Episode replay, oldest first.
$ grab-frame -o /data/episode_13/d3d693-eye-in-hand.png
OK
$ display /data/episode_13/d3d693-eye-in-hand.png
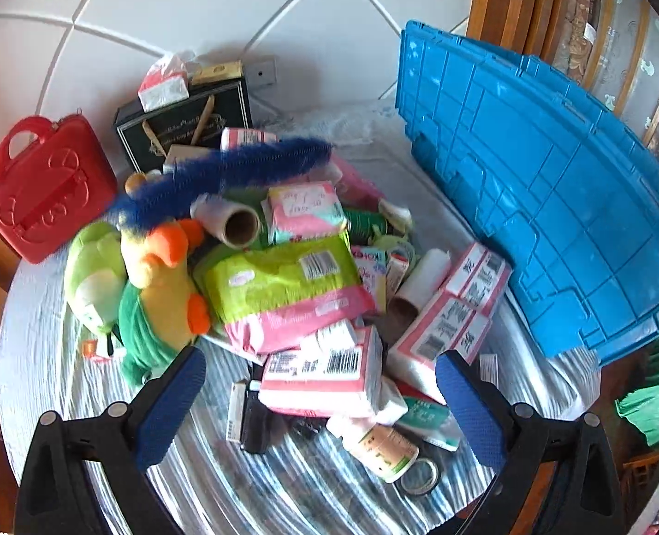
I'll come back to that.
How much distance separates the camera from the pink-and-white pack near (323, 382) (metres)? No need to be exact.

0.25 m.

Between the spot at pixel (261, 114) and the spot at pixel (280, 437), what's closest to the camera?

The spot at pixel (280, 437).

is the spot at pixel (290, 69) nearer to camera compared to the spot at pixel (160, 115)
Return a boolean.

False

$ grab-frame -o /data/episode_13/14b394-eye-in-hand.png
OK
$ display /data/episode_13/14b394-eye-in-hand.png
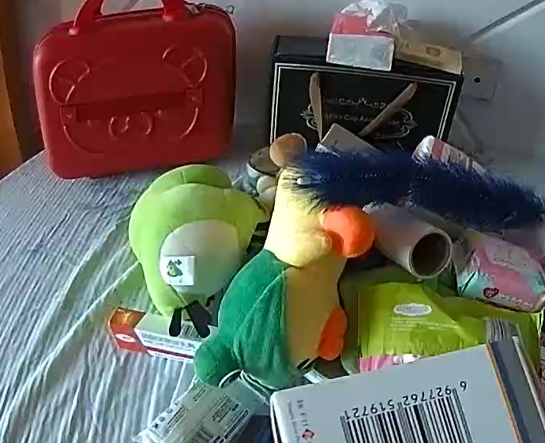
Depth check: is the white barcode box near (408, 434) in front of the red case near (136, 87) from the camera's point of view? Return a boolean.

True

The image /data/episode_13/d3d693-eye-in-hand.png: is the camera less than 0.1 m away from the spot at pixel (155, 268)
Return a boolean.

False

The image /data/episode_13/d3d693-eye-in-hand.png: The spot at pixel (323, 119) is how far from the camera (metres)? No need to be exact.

0.67 m.

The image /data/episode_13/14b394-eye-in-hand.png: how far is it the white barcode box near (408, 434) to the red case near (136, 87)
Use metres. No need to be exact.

0.65 m.

